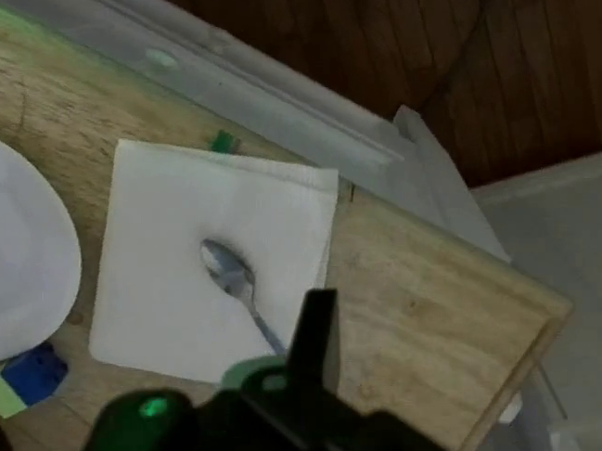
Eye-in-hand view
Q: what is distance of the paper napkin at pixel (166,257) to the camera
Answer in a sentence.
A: The paper napkin at pixel (166,257) is at a depth of 18.5 inches.
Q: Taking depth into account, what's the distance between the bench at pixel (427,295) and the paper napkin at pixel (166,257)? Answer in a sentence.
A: Taking depth into account, the bench at pixel (427,295) and the paper napkin at pixel (166,257) are 7.3 inches apart.
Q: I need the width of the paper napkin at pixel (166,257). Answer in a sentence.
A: Edge to edge, the paper napkin at pixel (166,257) spans 6.0 inches.
